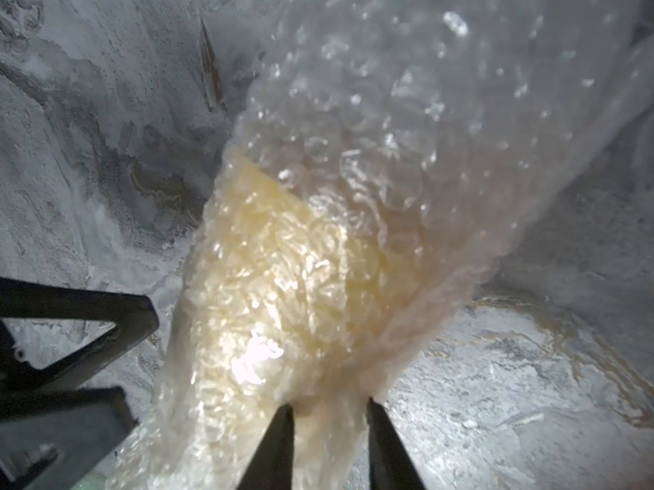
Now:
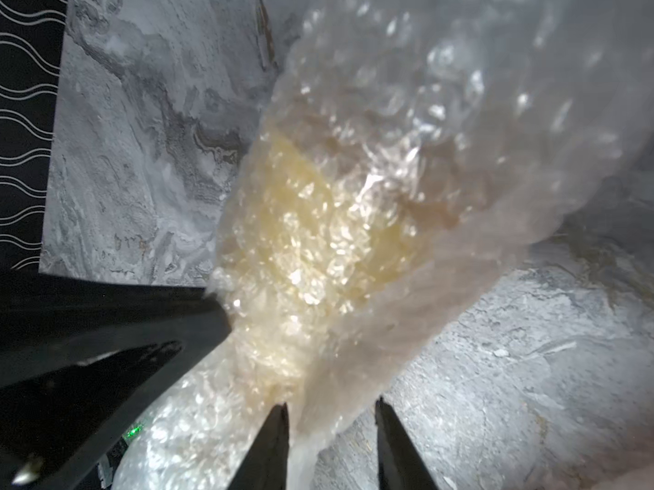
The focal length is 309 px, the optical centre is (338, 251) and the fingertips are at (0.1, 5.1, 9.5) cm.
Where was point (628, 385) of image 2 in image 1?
[594, 458]
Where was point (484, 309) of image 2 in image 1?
[451, 377]
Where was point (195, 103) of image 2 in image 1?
[132, 140]
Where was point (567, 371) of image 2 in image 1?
[535, 443]
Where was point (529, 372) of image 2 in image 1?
[499, 444]
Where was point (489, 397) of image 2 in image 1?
[460, 470]
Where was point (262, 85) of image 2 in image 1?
[209, 127]
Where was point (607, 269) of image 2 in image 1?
[570, 340]
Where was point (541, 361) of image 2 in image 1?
[510, 433]
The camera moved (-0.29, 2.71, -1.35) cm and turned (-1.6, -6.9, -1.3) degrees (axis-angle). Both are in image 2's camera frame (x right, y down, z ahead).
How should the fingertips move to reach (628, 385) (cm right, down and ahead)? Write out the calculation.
Same point in image 1: (594, 458)
Lens distortion: small
Without the rotation = (594, 458) rotated by (1.6, 6.9, 1.3) degrees = (652, 476)
Parallax in y = 476 - 385 = 91 px
Pixels from centre = 476 - 251 = 225 px
Depth = (focal length * move down - pixels from centre * move ahead) / parallax = (309 * 2.71 - 225 * (-1.35)) / 91 = (837.39 - (-303.75)) / 91 = 1141.14 / 91 = 12.5 cm
Right of the camera ≈ 11.8 cm
Down from the camera ≈ 5.1 cm
Offset = (right, down, depth) - fingertips = (11.8, 5.1, 12.5) - (0.1, 5.1, 9.5) = (11.7, 0.0, 3.0) cm
If I closed now, would that point be between the fingertips? no
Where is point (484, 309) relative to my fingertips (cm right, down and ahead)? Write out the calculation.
Same point in image 1: (451, 377)
Lens distortion: small
Without the rotation = (451, 377) rotated by (1.6, 6.9, 1.3) degrees = (491, 376)
Parallax in y = 376 - 309 = 67 px
Pixels from centre = 376 - 251 = 125 px
Depth = (focal length * move down - pixels from centre * move ahead) / parallax = (309 * 2.71 - 125 * (-1.35)) / 67 = (837.39 - (-168.75)) / 67 = 1006.14 / 67 = 15.0 cm
Right of the camera ≈ 7.1 cm
Down from the camera ≈ 2.6 cm
Offset = (right, down, depth) - fingertips = (7.1, 2.6, 15.0) - (0.1, 5.1, 9.5) = (7.0, -2.5, 5.5) cm
If I closed now, would that point be between the fingertips? no
